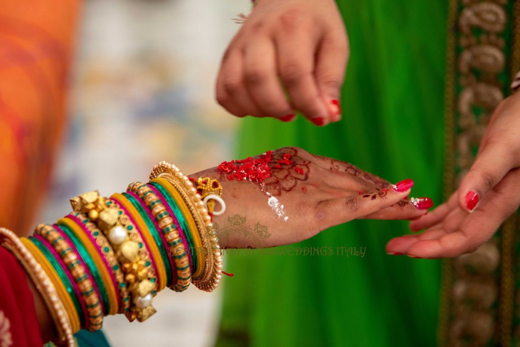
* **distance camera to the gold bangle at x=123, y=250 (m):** 0.412
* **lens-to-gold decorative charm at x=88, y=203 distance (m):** 0.419
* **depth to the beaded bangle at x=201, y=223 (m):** 0.433
